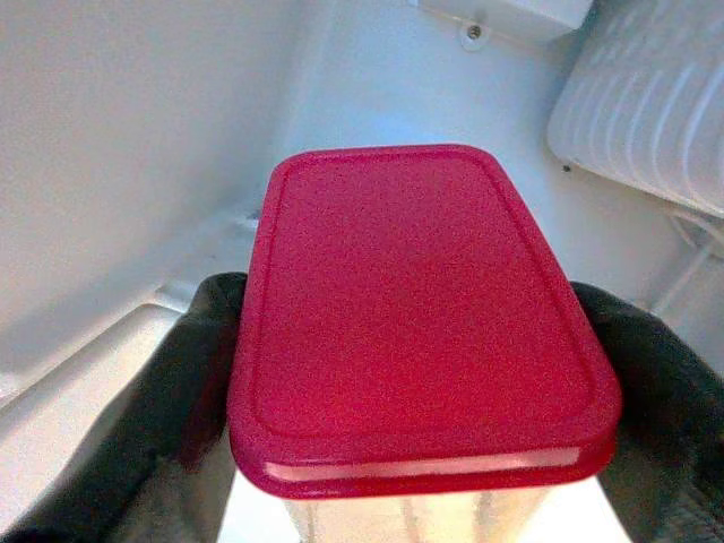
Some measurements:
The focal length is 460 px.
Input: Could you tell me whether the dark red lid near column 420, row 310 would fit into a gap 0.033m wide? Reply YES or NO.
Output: NO
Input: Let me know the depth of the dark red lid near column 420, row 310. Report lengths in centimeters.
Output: 7.6cm
